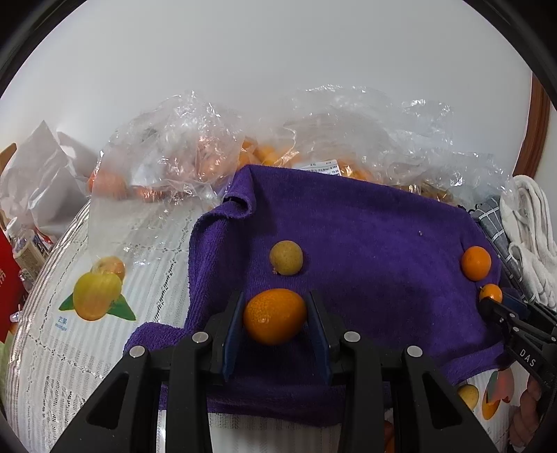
Between the purple terry towel at column 366, row 237 and the oval orange kumquat at column 275, row 316, the more distant from the lens is the purple terry towel.
In this image, the depth of the greenish-yellow round fruit at column 286, row 258 is roughly 15.2 cm.
Measured point to point, the oval orange kumquat at column 275, row 316 and the point at column 350, row 338 are 3.9 cm apart.
The camera's distance to the point at column 293, row 250 comes out to 15.4 cm.
The depth of the point at column 439, row 312 is 14.4 cm.
In this image, the depth of the point at column 245, row 119 is roughly 26.5 cm.
Taking depth into account, the purple terry towel at column 366, row 237 and the point at column 148, row 351 are 20.4 cm apart.
